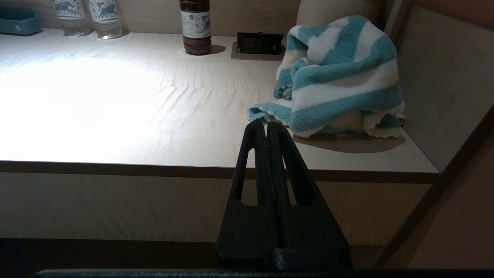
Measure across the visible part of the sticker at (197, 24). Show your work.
True span ≈ 6.0 cm
Opposite edges: (182, 24), (210, 24)
Apparent span = 210 − 182 = 28 px
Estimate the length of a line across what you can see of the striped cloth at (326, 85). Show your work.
True span ≈ 15.2 cm
Opposite edges: (326, 25), (326, 133)
Apparent span = 133 − 25 = 108 px
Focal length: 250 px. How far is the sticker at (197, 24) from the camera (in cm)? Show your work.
Depth = focal length × true span / apparent span = 250 × 6.0 / 28 = 53.6 cm
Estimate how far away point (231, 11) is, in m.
0.66
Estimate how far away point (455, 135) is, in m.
0.28
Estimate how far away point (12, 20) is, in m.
0.61
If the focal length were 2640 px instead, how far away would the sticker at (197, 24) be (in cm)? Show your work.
Depth = focal length × true span / apparent span = 2640 × 6.0 / 28 = 565.7 cm
